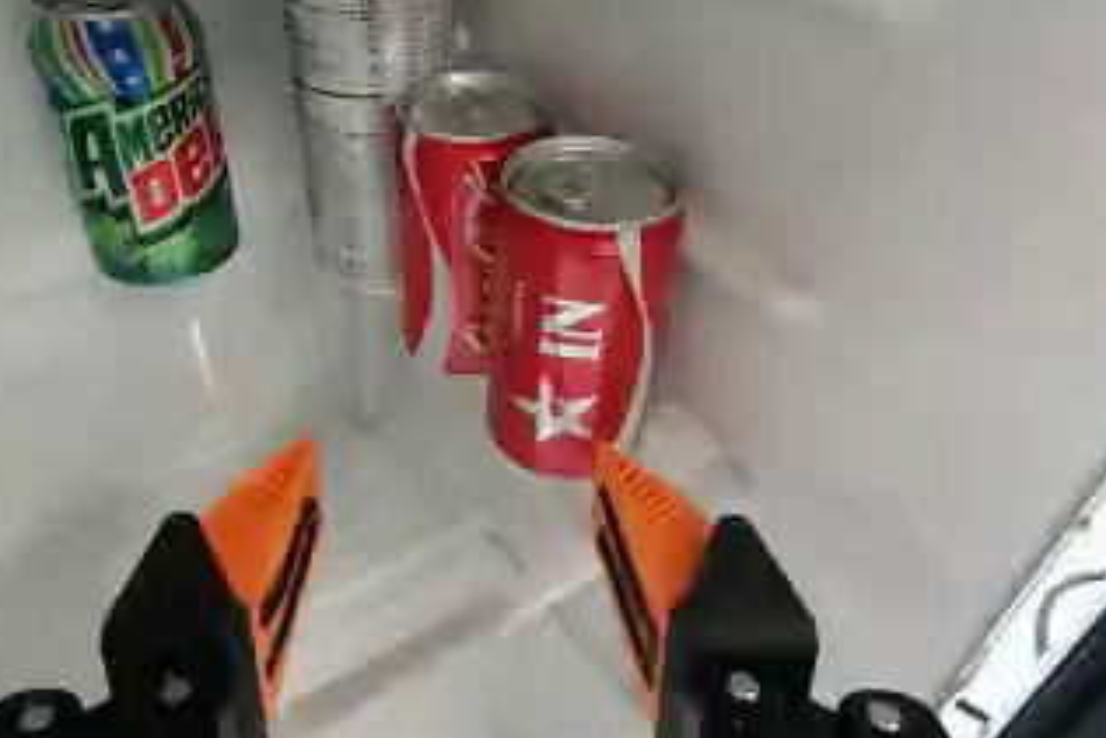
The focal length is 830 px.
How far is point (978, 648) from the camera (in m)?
0.23
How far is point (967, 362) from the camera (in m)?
0.21
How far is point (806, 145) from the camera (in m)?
0.22
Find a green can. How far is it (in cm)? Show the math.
Location: (117, 40)
Edge pixels: (63, 148), (213, 100)
Size in the image = √((213 − 63)² + (148 − 100)²) = 157 px
True size ≈ 6.1 cm
Depth = focal length × true size ÷ size in the image = 830 × 6.1 ÷ 157 = 32.2 cm
